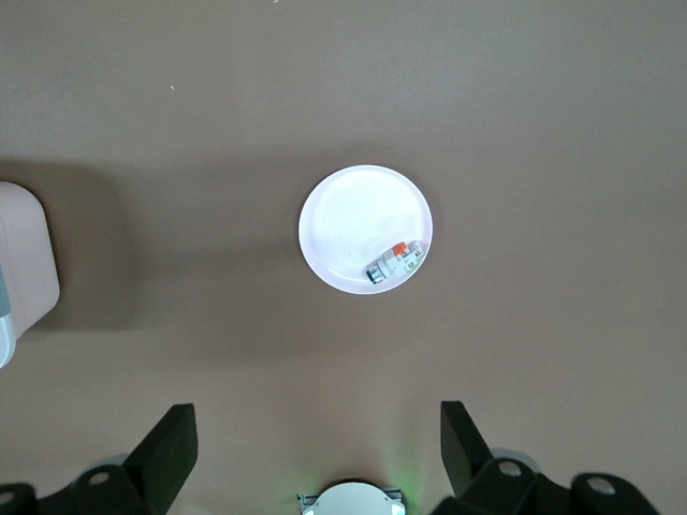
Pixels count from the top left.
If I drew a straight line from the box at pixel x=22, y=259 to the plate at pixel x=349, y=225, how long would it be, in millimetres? 415
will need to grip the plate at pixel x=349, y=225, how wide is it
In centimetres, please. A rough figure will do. 19
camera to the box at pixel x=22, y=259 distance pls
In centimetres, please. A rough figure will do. 51
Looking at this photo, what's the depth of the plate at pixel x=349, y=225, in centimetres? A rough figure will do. 58
